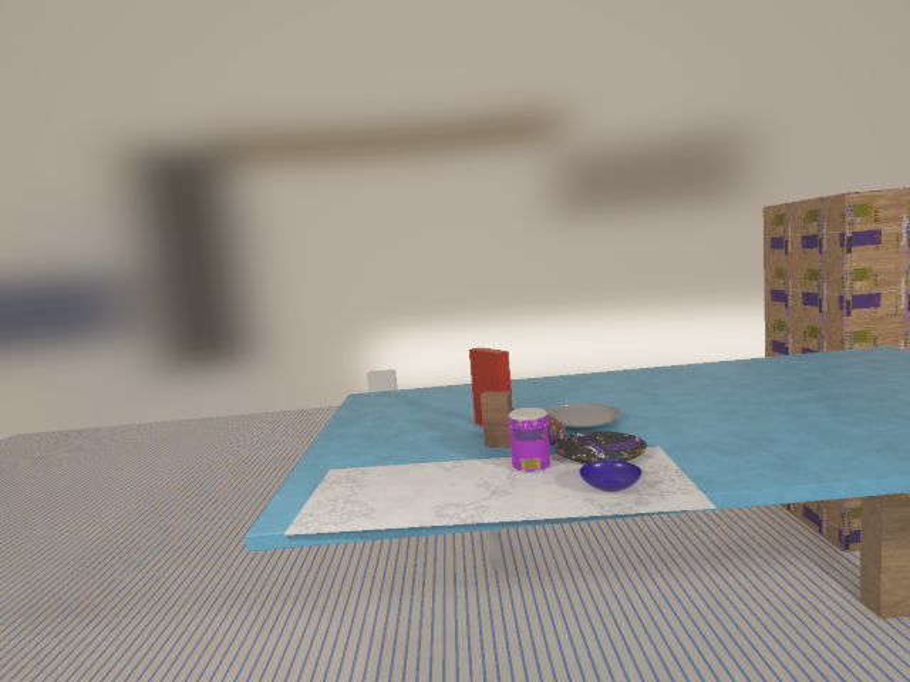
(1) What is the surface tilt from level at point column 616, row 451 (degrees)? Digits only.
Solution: 4
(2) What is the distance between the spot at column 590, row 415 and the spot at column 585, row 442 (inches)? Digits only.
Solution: 8.2
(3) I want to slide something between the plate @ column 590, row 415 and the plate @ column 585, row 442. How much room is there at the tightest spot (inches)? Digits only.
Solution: 1.9
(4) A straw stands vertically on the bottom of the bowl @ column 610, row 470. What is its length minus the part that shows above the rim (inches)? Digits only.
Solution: 1.1
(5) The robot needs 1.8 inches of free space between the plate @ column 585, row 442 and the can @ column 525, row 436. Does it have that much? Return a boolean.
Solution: False
